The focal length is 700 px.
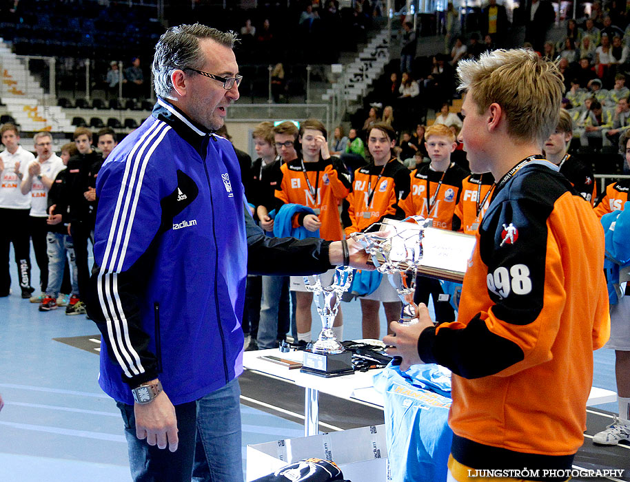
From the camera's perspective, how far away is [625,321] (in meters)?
3.80

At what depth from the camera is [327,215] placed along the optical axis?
5738 millimetres

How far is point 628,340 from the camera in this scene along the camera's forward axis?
377cm

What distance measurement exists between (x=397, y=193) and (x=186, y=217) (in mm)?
3701

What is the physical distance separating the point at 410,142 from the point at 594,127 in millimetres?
3324

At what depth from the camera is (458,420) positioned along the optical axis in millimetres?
1574

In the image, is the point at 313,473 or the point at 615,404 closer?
the point at 313,473

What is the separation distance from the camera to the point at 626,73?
11969mm

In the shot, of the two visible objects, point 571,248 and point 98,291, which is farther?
point 98,291

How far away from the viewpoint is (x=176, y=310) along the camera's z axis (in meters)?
1.87

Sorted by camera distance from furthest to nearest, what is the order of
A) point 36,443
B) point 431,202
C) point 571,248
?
1. point 431,202
2. point 36,443
3. point 571,248

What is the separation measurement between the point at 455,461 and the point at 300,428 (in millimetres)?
2569

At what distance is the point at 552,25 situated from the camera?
49.4 ft

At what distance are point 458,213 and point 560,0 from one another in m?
12.2

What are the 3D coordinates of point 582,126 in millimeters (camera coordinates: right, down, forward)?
(4267, -1833, 11250)

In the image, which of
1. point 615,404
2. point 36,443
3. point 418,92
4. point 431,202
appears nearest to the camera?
point 36,443

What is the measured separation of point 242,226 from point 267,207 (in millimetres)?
3873

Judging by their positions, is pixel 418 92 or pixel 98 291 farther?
pixel 418 92

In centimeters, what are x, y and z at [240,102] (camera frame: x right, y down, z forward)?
(-164, -307, 1558)

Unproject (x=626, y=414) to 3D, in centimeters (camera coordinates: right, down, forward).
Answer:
(170, 95, 384)

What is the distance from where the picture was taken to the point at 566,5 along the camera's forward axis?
51.1ft

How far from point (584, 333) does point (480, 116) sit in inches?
20.7

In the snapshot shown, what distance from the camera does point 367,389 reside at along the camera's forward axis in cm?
283
